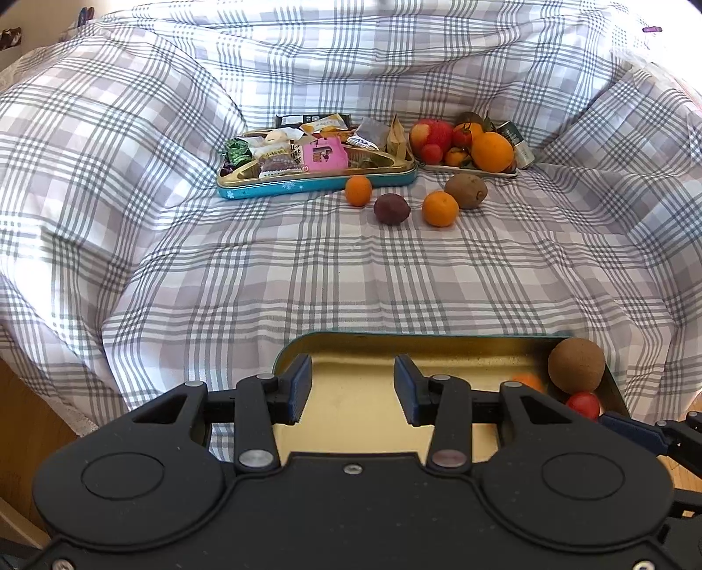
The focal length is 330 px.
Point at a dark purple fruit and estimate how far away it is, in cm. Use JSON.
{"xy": [391, 208], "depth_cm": 37.3}
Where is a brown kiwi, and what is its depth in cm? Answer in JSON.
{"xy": [576, 361], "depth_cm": 23.9}
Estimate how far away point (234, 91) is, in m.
0.504
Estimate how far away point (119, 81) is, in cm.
31.0
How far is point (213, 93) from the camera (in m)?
0.476
